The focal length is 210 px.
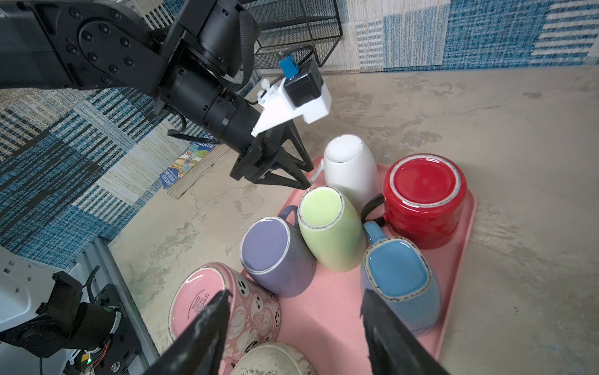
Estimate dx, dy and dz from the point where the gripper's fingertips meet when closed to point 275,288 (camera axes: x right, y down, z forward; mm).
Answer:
(-26, 75, 180)

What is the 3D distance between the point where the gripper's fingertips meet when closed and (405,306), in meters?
0.126

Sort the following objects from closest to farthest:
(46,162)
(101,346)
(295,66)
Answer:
1. (295,66)
2. (101,346)
3. (46,162)

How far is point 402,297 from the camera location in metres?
0.169

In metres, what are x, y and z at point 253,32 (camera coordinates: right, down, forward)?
(-0.045, -0.150, 0.223)

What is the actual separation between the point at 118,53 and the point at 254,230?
0.218 metres

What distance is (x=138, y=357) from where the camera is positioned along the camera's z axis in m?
0.343

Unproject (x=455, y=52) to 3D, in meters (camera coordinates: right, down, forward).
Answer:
(0.344, -0.266, 0.452)

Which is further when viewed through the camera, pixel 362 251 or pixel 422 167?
pixel 362 251

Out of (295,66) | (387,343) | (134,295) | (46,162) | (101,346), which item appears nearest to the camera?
(387,343)

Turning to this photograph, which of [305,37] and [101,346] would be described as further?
[305,37]

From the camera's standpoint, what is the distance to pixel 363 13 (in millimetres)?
498

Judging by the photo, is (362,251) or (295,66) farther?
(362,251)

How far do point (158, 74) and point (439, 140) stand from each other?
0.410 m

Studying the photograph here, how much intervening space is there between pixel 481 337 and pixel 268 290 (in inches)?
9.40

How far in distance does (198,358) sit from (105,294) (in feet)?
1.822

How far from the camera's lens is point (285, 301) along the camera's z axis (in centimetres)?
30.7

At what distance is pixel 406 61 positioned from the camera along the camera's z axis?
51.7 centimetres

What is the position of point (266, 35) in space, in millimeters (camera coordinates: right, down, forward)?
(-97, -453, 684)

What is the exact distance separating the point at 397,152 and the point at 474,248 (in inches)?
7.10

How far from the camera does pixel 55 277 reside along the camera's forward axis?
0.325 metres

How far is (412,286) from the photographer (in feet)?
0.560

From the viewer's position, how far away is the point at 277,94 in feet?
0.701

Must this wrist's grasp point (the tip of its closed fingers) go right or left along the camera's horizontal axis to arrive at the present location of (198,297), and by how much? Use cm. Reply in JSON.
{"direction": "left", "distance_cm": 10.6}

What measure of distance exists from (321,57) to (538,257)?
20.22 inches

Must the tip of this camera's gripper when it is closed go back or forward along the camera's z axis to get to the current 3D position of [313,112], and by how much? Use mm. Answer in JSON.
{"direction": "forward", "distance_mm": 120}

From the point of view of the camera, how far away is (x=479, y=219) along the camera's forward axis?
274 mm
